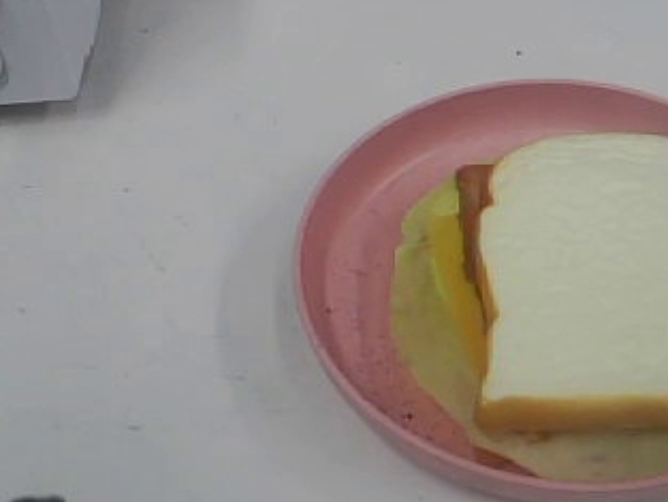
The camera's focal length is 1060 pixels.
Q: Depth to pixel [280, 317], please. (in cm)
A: 44.8 centimeters
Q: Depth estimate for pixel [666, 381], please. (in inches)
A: 13.9 inches
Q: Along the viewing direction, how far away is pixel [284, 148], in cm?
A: 51.6 centimeters
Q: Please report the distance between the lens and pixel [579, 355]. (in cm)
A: 36.2 centimeters
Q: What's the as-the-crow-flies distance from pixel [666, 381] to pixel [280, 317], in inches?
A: 6.5 inches
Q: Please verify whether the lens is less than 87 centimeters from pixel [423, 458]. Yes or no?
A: Yes
